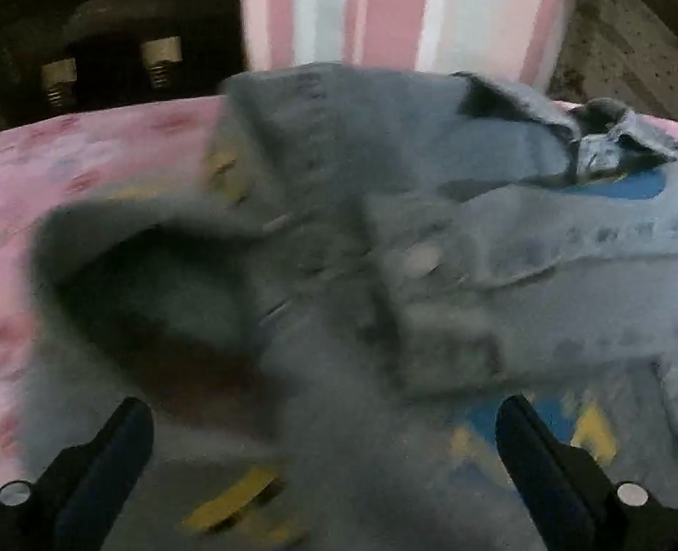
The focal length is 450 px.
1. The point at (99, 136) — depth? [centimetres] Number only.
30
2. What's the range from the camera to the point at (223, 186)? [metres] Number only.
0.20
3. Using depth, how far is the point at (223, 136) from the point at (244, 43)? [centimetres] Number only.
31
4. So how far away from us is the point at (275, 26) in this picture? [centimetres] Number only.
70
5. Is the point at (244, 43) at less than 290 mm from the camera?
No
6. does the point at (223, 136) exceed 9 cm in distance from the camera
Yes
